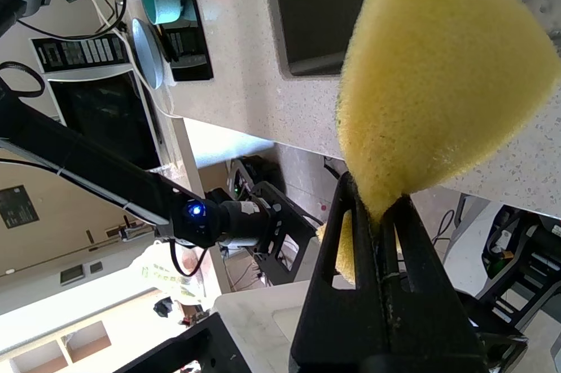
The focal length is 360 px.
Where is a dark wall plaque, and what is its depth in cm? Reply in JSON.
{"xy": [14, 206], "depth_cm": 273.2}
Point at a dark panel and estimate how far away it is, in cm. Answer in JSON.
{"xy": [79, 49], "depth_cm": 114.5}
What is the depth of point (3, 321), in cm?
266.5
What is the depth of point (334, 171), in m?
2.076
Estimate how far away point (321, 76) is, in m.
0.472
